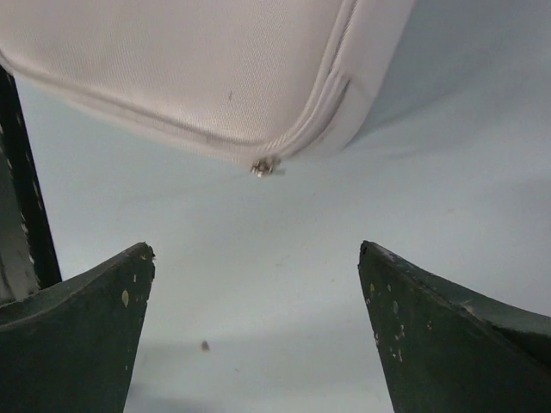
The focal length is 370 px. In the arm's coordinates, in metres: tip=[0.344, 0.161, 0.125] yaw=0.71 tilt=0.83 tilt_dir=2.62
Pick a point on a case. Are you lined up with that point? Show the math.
Case: at (241, 79)
Where the gripper would land if lowered vertically: (313, 214)
Error right in the image ≈ -0.016 m
Error up in the image ≈ 0.073 m
Image right, in the arm's axes = (cos(yaw), sin(yaw)) = (cos(0.71), sin(0.71)) = (0.758, 0.652)
Image up, in the arm's axes = (-sin(yaw), cos(yaw)) = (-0.652, 0.758)
Move = error right * image right + error up * image up = -0.016 * (0.758, 0.652) + 0.073 * (-0.652, 0.758) = (-0.060, 0.045) m
Target = tip + move = (0.344, 0.161) + (-0.060, 0.045) = (0.284, 0.206) m
Distance to move = sqrt((-0.060)^2 + 0.045^2) = 0.075 m
Lined up (within 0.02 m)? 0.075 >= 0.02, so no
